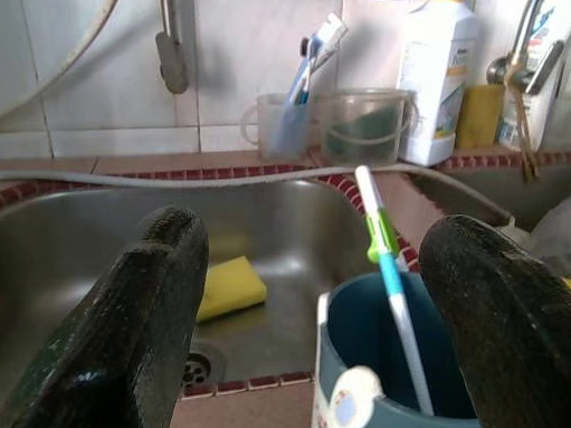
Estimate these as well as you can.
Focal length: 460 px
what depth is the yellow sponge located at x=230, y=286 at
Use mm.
566

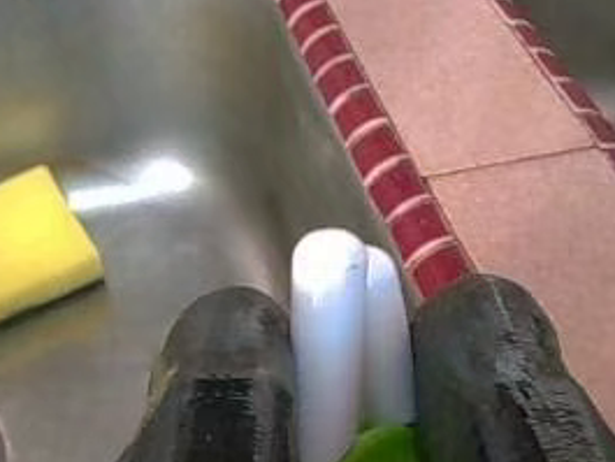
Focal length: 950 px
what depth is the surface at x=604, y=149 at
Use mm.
321

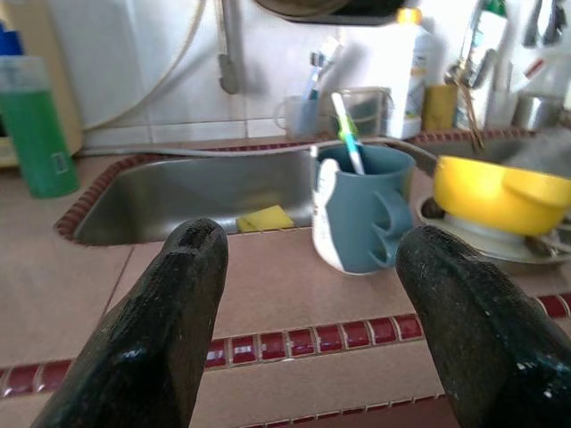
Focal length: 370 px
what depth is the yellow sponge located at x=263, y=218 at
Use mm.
686

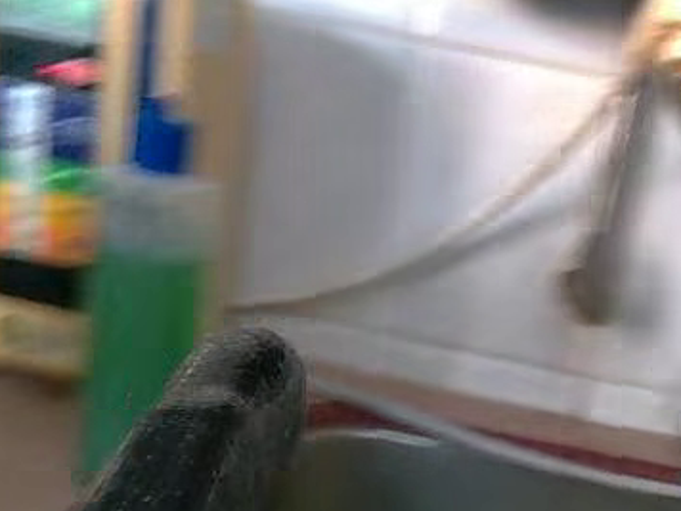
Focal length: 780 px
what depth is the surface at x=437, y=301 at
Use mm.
631

